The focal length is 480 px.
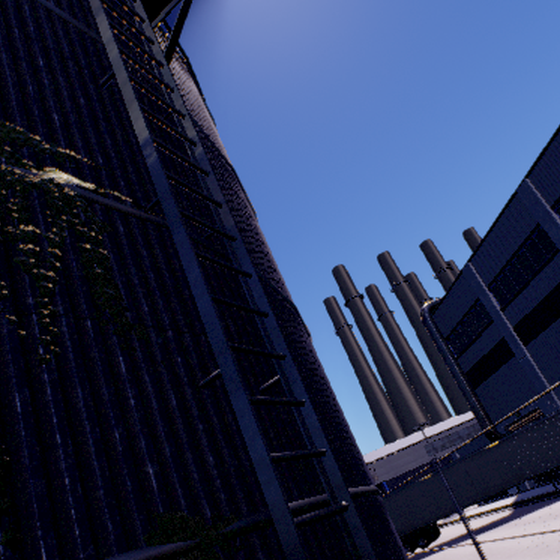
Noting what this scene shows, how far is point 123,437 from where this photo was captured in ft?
10.8

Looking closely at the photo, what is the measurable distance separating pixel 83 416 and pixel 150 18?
25.1 ft

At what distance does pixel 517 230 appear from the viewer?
27457 millimetres

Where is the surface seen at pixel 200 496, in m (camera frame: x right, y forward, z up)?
(-0.56, 3.40, -1.57)

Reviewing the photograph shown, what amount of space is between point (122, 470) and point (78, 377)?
70 centimetres

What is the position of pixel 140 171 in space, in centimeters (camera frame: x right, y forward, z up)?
(-147, 555, 113)

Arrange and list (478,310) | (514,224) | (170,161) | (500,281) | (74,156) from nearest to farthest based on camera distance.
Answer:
(74,156) < (170,161) < (514,224) < (500,281) < (478,310)

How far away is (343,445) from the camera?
5998 millimetres

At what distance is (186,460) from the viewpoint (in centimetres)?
352

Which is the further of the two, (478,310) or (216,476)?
(478,310)

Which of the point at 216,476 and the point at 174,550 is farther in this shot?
the point at 216,476

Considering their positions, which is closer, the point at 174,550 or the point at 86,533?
the point at 86,533

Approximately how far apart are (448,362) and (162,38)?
32.4 metres

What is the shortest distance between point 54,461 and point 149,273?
2.01m

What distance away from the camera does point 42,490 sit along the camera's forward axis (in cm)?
277

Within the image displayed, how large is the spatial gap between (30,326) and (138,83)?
144 inches

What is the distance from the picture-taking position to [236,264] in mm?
5330

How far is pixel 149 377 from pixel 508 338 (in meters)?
31.0

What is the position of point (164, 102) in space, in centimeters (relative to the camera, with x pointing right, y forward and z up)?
(-136, 630, 212)

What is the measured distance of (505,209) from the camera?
27916mm

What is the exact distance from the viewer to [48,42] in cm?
580

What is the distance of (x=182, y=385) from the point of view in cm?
398

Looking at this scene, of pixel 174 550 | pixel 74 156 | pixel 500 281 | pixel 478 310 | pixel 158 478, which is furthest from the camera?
pixel 478 310
